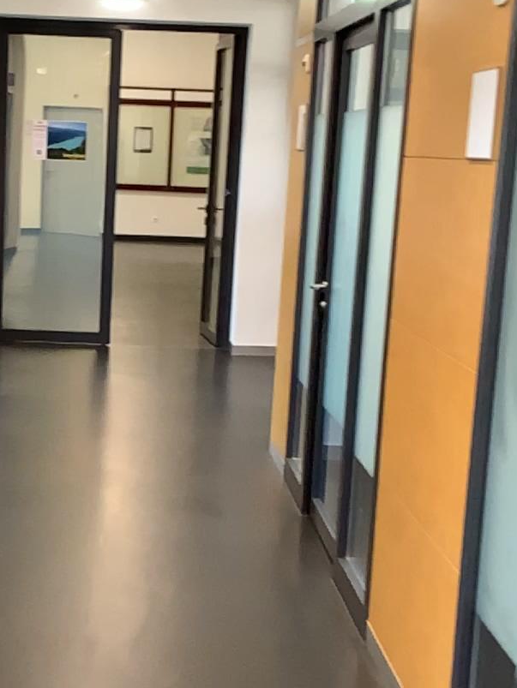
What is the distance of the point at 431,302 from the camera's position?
3.73 m

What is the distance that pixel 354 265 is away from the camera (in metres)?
4.97

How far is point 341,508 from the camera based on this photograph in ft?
16.5

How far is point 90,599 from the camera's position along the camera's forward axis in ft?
15.1

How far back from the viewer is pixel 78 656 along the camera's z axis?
411 cm

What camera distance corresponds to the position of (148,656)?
13.6 ft

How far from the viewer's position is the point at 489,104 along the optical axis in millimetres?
3520
